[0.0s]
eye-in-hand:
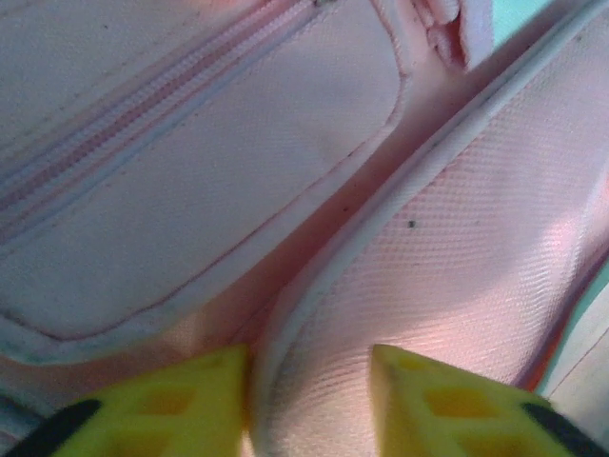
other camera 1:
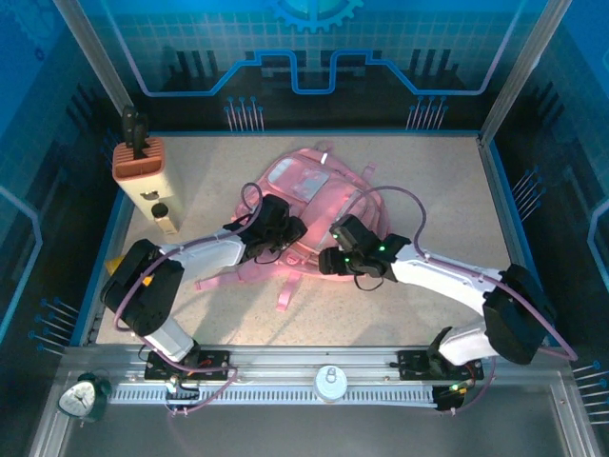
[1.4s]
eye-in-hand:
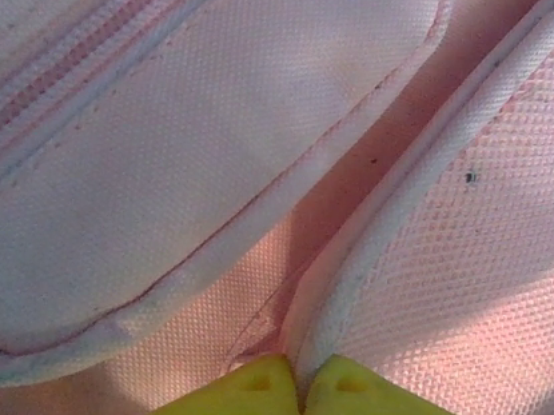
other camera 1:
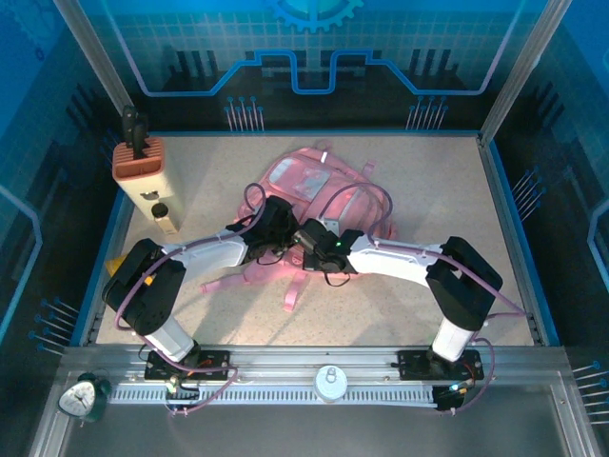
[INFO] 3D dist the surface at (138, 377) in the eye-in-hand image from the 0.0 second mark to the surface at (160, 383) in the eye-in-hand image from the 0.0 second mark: 0.4 centimeters
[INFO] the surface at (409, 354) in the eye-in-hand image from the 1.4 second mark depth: 9.6 centimeters
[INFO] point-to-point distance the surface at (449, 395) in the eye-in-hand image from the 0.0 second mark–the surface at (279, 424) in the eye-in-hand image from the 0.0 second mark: 4.2 centimeters
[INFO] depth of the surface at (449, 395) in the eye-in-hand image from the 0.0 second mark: 7.0 centimeters
